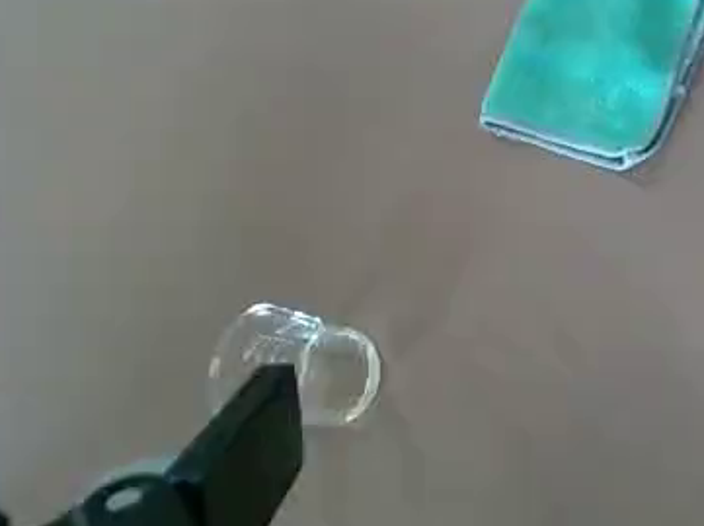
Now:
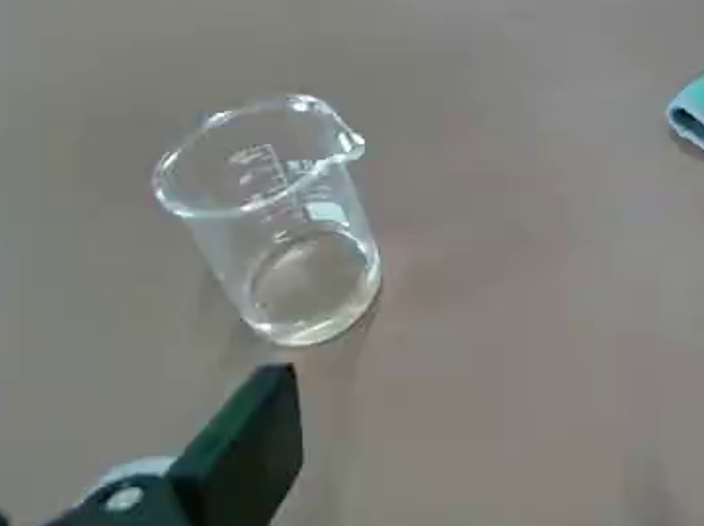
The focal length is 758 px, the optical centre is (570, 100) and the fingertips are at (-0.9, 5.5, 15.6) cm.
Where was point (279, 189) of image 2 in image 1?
[275, 338]
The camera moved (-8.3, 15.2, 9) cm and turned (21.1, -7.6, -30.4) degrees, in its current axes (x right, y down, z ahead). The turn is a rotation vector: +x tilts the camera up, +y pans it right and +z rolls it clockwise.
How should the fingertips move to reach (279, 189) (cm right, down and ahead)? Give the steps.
Match in image 1: (275, 338)
Lens distortion: small
Corrected for the turn = (275, 338) rotated by (-21.1, 7.6, 30.4) degrees = (183, 468)
Parallax in y = 468 - 189 = 279 px
Pixels from centre = 468 - 100 = 368 px
Depth = (focal length · move down - pixels from centre · move ahead) / parallax = (758 · 15.2 - 368 · 9) / 279 = (11521.6 - 3312) / 279 = 8209.6 / 279 = 29.4 cm
Right of the camera = (x - centre x) · depth / focal length = (279 - 570) · 29.4 / 758 = -11.3 cm
Down from the camera = (y - centre y) · depth / focal length = (189 - 100) · 29.4 / 758 = 3.5 cm
From the fingertips = (right, down, depth) - fingertips = (-11.3, 3.5, 29.4) - (-0.9, 5.5, 15.6) = (-10.4, -2.0, 13.8) cm
Between the fingers? no
